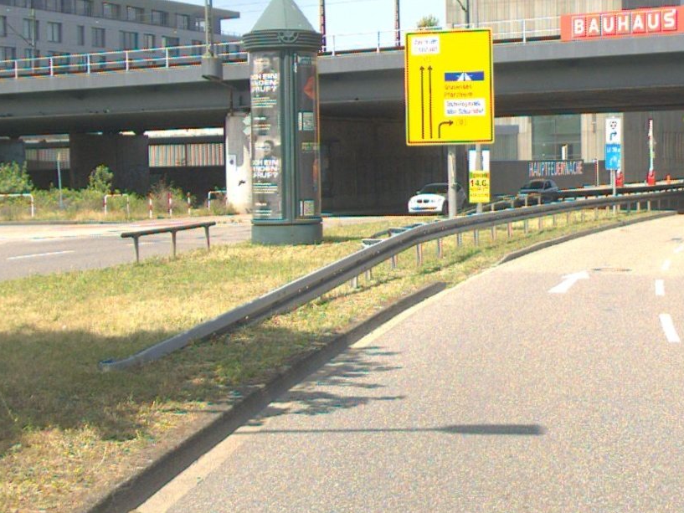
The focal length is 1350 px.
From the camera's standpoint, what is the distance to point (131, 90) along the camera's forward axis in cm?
7119

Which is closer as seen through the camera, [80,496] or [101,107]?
[80,496]

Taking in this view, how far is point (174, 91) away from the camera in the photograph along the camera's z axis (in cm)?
6932

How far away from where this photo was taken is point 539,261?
26704 mm

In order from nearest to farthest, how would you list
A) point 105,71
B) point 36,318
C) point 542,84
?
point 36,318 < point 542,84 < point 105,71

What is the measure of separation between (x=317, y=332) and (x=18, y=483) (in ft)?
21.7

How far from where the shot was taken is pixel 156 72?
67.1m

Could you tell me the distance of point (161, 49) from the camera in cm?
6699

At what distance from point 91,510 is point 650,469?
307 cm

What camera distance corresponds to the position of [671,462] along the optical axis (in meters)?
7.56

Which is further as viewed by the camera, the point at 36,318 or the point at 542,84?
the point at 542,84

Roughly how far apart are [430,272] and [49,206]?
39.5 metres

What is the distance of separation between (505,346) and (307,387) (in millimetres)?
3172

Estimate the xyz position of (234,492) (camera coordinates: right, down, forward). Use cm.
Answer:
(-53, 112, 688)

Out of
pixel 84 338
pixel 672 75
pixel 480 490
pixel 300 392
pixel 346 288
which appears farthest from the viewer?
pixel 672 75

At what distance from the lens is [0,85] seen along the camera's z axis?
243 feet

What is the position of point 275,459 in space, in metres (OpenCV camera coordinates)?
(-0.36, 1.07, 7.63)

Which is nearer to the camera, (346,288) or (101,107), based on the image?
(346,288)

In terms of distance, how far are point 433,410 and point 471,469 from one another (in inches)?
73.1

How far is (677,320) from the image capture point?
51.2 ft

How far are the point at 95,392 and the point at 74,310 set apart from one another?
641 cm

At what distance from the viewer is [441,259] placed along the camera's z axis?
81.9ft

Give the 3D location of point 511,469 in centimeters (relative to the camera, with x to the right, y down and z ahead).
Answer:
(94, 111, 741)
